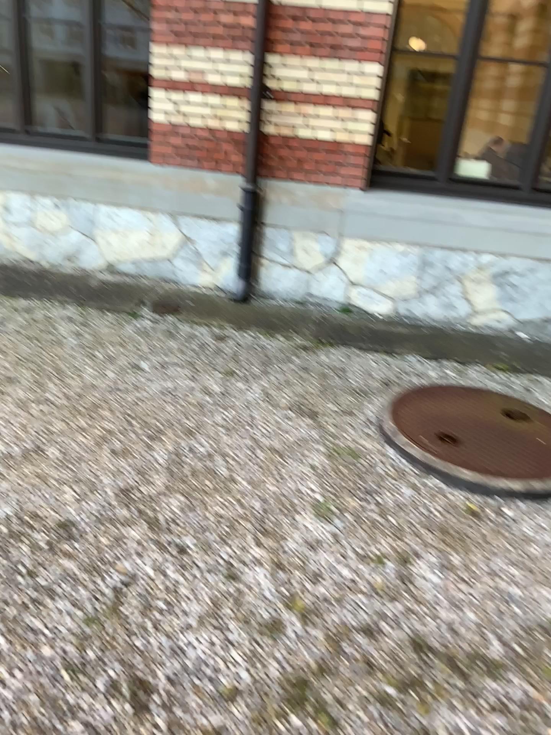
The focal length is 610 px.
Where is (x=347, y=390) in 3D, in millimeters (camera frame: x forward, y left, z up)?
(3299, -396, -169)

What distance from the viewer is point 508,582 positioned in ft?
6.70

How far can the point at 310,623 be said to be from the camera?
182 centimetres

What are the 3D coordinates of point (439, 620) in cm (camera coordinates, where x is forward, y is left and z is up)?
(187, -51, -80)

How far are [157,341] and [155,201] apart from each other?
130 cm

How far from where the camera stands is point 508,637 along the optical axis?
1.82 m

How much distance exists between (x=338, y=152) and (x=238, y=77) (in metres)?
0.84

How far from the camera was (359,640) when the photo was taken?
5.81 ft

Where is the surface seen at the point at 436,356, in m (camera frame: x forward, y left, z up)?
(3.89, -1.04, 0.02)

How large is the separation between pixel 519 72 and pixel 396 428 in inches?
110

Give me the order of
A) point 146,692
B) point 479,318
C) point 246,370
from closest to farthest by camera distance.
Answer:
point 146,692 < point 246,370 < point 479,318

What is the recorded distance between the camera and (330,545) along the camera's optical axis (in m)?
2.13

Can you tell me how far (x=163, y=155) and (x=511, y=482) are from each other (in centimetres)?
328

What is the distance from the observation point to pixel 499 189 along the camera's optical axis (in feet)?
14.2

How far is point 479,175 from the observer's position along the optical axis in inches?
172

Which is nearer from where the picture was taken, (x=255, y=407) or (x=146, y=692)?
(x=146, y=692)

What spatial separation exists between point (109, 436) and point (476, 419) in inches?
68.5

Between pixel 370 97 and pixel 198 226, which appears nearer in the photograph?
pixel 370 97

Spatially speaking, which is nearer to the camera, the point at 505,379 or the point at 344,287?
the point at 505,379

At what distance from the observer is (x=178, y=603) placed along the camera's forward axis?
6.07 ft

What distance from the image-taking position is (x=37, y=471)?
240 centimetres

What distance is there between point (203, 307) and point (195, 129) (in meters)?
1.25

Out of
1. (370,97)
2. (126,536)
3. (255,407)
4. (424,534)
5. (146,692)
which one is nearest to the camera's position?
(146,692)
